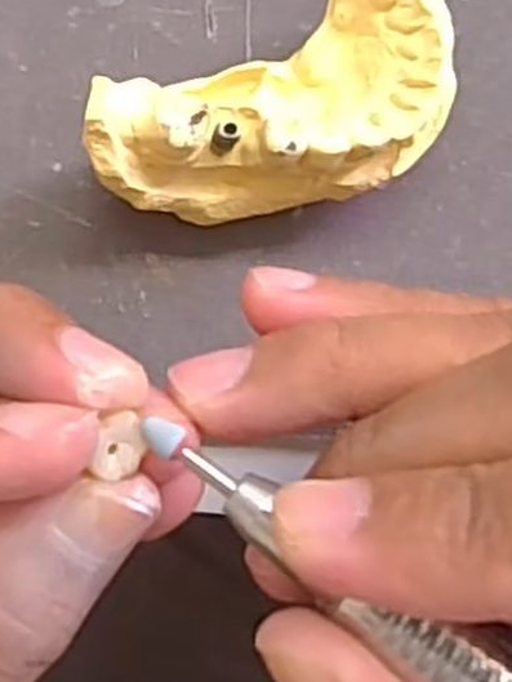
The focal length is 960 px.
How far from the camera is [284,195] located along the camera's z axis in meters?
0.178

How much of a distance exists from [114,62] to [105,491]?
0.097 m

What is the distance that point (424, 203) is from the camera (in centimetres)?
19.3

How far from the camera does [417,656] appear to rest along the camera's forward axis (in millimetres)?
124

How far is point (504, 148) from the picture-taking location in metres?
0.194

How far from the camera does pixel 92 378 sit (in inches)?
4.84

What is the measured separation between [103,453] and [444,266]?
9.3cm

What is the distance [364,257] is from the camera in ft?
0.631

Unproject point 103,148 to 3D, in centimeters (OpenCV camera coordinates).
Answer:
(-2.6, -3.2, 15.8)

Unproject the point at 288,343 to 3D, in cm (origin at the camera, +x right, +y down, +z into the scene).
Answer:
(0.4, 0.0, 13.5)

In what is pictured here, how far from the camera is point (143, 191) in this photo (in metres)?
0.168

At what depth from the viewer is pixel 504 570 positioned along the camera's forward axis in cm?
10.7

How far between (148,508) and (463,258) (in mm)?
93

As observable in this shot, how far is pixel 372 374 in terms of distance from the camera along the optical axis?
133mm

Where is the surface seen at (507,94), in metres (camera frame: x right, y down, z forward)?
(0.049, -0.049, 0.193)
